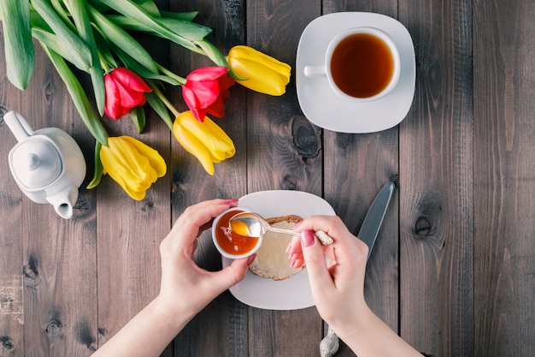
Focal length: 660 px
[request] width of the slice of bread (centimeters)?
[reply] 8.3 centimetres
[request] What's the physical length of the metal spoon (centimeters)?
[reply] 12.7 centimetres
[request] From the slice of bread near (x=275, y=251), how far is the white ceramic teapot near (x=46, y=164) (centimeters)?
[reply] 29.9 centimetres
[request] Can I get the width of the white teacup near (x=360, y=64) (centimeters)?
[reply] 9.1 centimetres
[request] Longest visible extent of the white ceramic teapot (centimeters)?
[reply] 14.5 centimetres
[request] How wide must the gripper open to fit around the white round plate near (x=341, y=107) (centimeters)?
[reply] 16.4 centimetres
